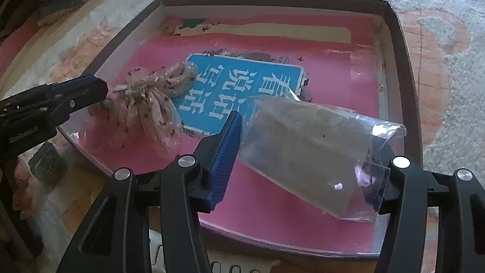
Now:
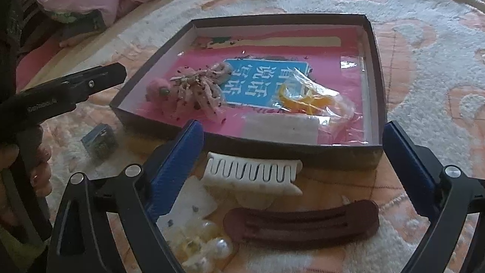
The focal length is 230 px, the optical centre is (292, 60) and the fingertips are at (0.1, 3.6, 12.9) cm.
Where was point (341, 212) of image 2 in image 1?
out of view
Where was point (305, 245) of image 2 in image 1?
out of view
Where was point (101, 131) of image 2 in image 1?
[46, 153]
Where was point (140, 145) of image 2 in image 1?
[84, 179]
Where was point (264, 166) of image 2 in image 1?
[221, 266]
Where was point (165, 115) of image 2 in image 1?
[108, 139]
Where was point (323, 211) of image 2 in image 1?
out of view
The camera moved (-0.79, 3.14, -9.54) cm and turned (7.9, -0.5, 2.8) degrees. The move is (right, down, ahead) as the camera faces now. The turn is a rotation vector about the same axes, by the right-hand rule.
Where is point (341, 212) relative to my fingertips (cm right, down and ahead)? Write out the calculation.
Match in image 1: out of view, so can't triangulate
Depth ≈ 13.0 cm
Right of the camera ≈ 3.4 cm
Down from the camera ≈ 10.4 cm
Offset = (right, down, depth) - fingertips = (3.4, 10.4, 13.0) - (0.1, 3.6, 12.9) = (3.3, 6.8, 0.1) cm
Between the fingers? no
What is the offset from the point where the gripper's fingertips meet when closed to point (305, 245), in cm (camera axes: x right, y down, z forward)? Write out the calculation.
Match in image 1: out of view, so can't triangulate
Depth ≈ 11.8 cm
Right of the camera ≈ 0.9 cm
Down from the camera ≈ 12.5 cm
Offset = (right, down, depth) - fingertips = (0.9, 12.5, 11.8) - (0.1, 3.6, 12.9) = (0.8, 8.9, -1.1) cm
Between the fingers? no
